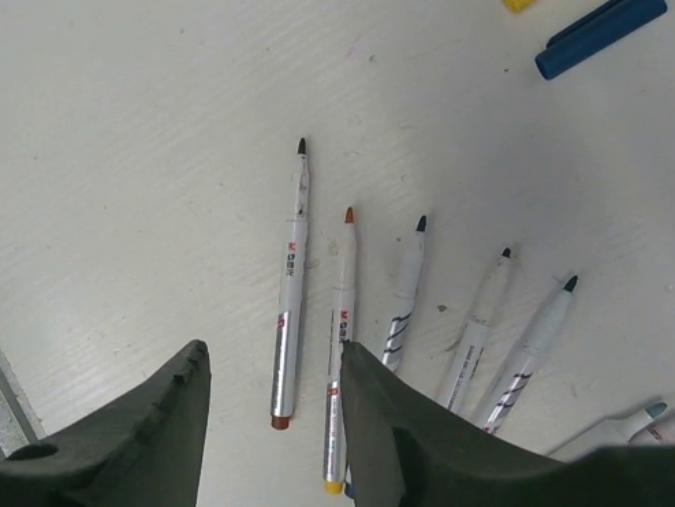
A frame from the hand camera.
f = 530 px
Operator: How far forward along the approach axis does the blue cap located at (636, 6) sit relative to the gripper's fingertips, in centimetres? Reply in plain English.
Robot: Roughly 11.4 cm ahead of the tips.
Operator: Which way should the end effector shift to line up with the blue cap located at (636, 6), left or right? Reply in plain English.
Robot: Easy: right.
